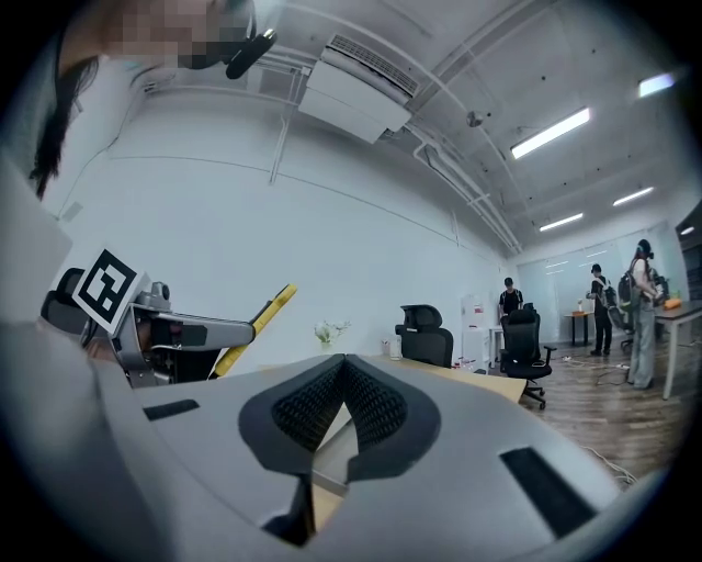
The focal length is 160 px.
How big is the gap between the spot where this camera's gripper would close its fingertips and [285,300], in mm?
117

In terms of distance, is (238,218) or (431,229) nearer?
(238,218)

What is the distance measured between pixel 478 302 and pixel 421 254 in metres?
1.07

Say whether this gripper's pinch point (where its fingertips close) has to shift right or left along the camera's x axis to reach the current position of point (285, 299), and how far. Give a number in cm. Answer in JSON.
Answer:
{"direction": "left", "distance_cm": 7.1}

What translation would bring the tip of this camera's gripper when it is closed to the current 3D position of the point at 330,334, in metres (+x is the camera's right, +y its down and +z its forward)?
(-0.076, 0.208, 0.611)

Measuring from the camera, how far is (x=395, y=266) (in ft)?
5.00

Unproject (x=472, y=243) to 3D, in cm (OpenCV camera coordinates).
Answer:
(229.0, -61.8, 263.6)

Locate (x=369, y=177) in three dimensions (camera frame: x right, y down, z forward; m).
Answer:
(0.216, -1.076, 1.633)

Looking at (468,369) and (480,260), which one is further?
(480,260)

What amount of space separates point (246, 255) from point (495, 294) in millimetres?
4300

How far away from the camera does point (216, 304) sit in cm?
81.0

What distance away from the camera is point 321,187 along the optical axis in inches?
51.89

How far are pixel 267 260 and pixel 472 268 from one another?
2960 mm

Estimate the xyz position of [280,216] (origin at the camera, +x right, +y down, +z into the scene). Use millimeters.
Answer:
(-493, -426, 1097)

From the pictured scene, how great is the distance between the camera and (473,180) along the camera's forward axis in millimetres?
1795

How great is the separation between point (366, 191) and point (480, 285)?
2.59m

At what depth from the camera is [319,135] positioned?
4.746 feet

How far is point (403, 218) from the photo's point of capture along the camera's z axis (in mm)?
1741

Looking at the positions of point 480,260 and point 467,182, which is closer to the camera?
point 467,182

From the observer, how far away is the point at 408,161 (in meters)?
2.11

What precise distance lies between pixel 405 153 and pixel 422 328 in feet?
7.66

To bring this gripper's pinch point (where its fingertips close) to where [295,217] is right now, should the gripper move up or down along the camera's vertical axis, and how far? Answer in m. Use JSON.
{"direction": "up", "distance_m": 0.484}

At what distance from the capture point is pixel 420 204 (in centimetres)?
199.8

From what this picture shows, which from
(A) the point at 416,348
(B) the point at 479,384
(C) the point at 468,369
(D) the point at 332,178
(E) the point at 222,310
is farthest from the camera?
(C) the point at 468,369

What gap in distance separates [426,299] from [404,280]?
374mm

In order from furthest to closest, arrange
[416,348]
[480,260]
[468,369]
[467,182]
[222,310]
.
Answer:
[480,260]
[467,182]
[468,369]
[416,348]
[222,310]

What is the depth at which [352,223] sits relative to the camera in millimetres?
1387
